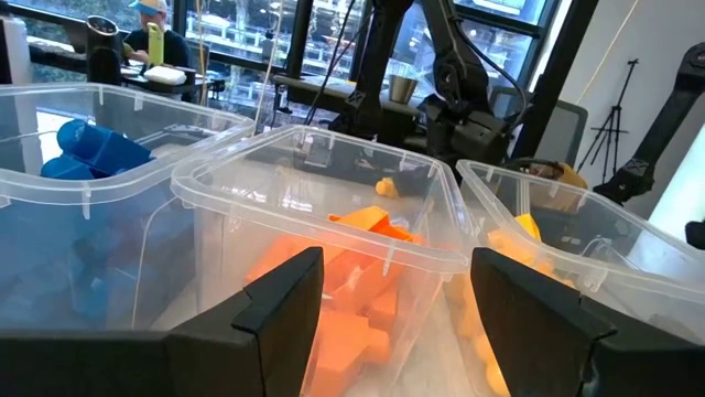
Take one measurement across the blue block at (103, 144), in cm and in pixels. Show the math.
True size ≈ 3.4 cm
Endpoints: (92, 168), (111, 130)
Size in pixels = √((111 - 92)² + (168 - 130)²) = 42 px
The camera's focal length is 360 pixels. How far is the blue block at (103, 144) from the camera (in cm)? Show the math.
Depth = focal length · true size / size in pixels = 360 · 3.4 / 42 = 29.1 cm
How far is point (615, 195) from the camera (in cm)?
77.6
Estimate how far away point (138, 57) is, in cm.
211.8
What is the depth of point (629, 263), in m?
0.362
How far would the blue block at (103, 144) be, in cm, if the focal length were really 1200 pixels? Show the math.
Depth = focal length · true size / size in pixels = 1200 · 3.4 / 42 = 97.1 cm
